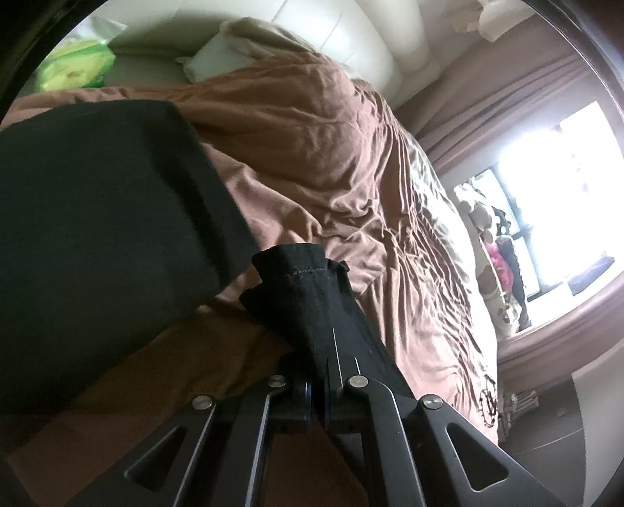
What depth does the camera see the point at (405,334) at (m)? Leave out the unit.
0.394
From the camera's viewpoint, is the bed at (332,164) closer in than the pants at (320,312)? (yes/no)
no
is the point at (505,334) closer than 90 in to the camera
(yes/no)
yes
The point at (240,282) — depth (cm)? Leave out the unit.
22.6
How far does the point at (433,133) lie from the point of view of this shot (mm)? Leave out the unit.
1112
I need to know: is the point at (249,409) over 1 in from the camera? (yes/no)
yes
